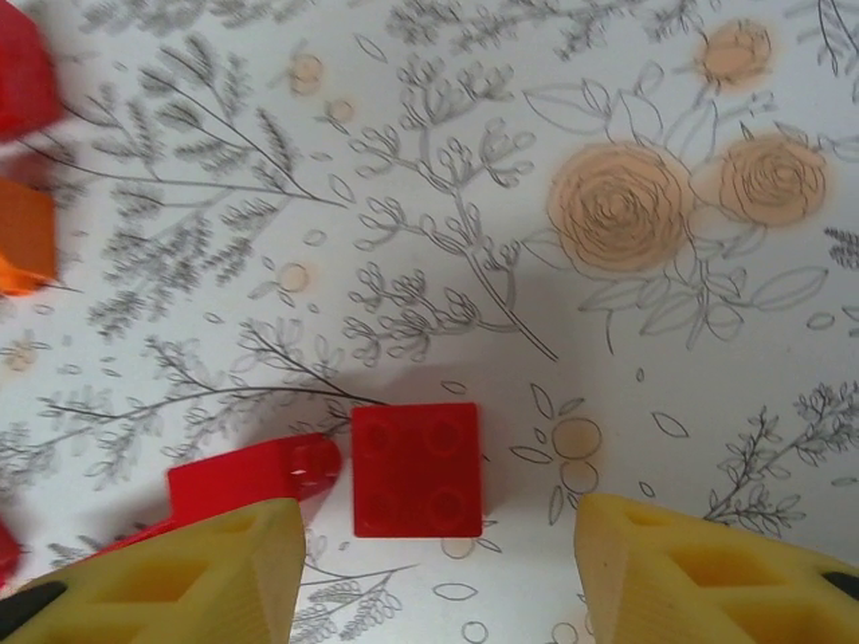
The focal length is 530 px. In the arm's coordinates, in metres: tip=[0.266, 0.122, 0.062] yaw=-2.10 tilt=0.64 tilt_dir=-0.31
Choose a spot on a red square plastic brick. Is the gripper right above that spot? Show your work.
Red square plastic brick: at (416, 468)
Spot straight below the gripper: (460, 496)
Error right in the image ~ -0.011 m
Error up in the image ~ 0.006 m
Image right, in the arm's axes = (cos(yaw), sin(yaw)) = (cos(-2.10), sin(-2.10)) = (-0.505, -0.863)
Image up, in the arm's axes = (-sin(yaw), cos(yaw)) = (0.863, -0.505)
Move = error right * image right + error up * image up = -0.011 * (-0.505, -0.863) + 0.006 * (0.863, -0.505) = (0.011, 0.006) m
Goal = tip + move = (0.266, 0.122) + (0.011, 0.006) = (0.277, 0.128) m
Distance to move = sqrt(0.011**2 + 0.006**2) = 0.013 m
Lined up (within 0.02 m)? 0.013 < 0.02, so yes
